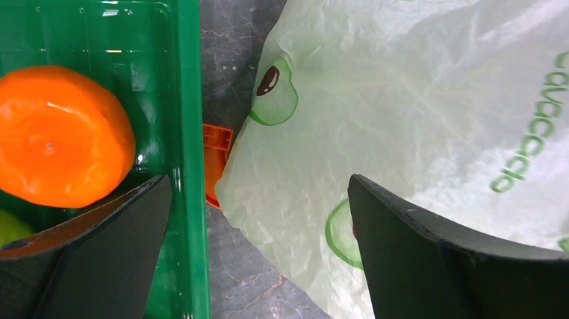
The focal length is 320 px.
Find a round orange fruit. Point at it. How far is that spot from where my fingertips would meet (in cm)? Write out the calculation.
Where the fingertips would meet: pixel (259, 183), depth ≈ 14.9 cm
Round orange fruit: pixel (52, 139), depth ≈ 16.9 cm
Ahead = object depth − fingertip depth = 16.9 − 14.9 = 2.0 cm
Right of the fingertips ≈ -10.9 cm
Down from the fingertips ≈ -2.1 cm
Total distance = √(ahead² + right² + down²) = √(2.0² + (-10.9)² + (-2.1)²) = 11.3 cm
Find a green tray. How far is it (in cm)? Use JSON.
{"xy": [101, 19], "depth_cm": 21.5}
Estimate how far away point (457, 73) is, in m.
0.169
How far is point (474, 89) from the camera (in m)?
0.163
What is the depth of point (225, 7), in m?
0.234
